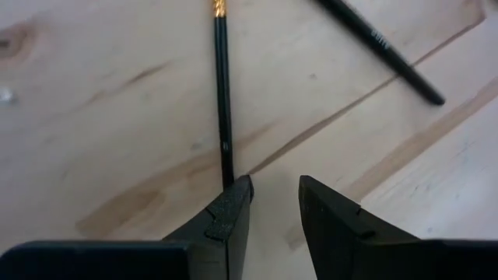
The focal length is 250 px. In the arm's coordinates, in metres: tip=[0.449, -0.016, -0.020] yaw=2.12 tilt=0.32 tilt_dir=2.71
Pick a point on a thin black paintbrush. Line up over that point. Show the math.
Thin black paintbrush: pixel (431, 94)
Where the gripper would land: (274, 186)
Offset right in the image ≈ 0.067 m
Offset up in the image ≈ 0.039 m
Image right, in the arm's axes = (cos(yaw), sin(yaw)) = (cos(2.12), sin(2.12)) = (-0.522, 0.853)
Image up, in the arm's axes = (-sin(yaw), cos(yaw)) = (-0.853, -0.522)
Move = offset right × image right + offset up × image up = 0.067 × (-0.522, 0.853) + 0.039 × (-0.853, -0.522) = (-0.068, 0.037) m
Goal = tip + move = (0.449, -0.016) + (-0.068, 0.037) = (0.381, 0.021) m
Distance to move = √((-0.068)² + 0.037²) = 0.077 m
Lined up before the move (within 0.02 m)? 0.077 ≥ 0.02, so no
